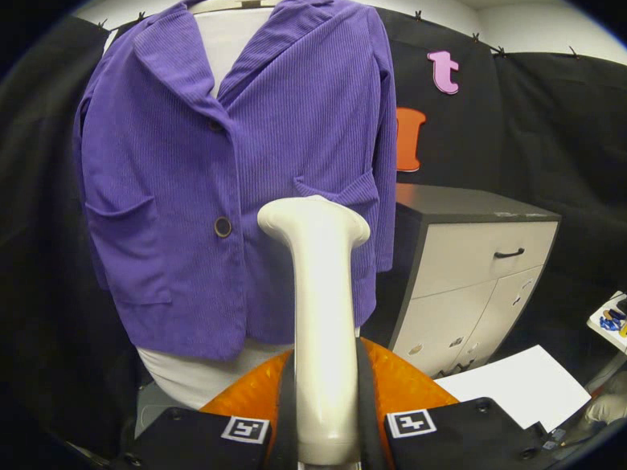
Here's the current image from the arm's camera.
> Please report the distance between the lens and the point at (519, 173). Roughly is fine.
101 centimetres.
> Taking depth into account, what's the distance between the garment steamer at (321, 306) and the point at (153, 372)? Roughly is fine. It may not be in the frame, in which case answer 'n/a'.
44 centimetres.
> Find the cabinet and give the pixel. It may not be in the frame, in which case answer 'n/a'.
(474, 266)
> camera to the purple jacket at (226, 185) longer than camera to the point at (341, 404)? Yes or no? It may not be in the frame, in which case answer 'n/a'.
Yes.
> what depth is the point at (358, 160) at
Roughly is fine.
31 centimetres.
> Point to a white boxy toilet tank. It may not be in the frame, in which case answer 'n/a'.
n/a
